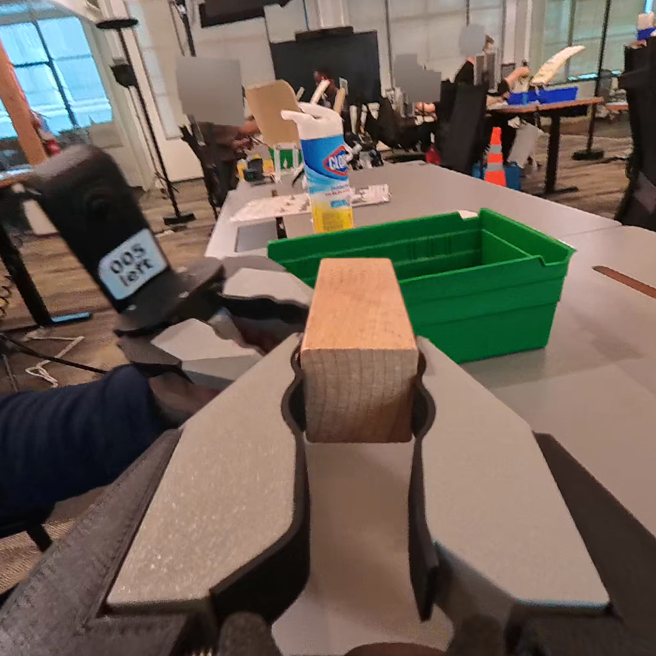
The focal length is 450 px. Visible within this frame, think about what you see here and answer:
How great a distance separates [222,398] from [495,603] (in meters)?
0.07

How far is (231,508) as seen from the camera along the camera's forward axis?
74 mm

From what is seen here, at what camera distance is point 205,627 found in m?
0.06

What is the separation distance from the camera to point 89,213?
26.1 centimetres

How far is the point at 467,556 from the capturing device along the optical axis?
0.208 ft

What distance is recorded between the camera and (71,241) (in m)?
0.26

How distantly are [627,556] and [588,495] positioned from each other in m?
0.01

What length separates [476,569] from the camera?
0.06 meters

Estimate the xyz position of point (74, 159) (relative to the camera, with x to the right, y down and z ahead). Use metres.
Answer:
(-0.126, -0.082, 0.252)

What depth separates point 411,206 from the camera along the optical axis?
115.6cm

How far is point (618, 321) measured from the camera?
0.48m

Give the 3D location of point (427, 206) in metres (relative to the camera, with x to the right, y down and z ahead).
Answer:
(0.249, -0.283, 1.131)

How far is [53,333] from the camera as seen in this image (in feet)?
9.69

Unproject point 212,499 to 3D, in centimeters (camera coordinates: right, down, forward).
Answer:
(-1.9, 3.0, 7.7)
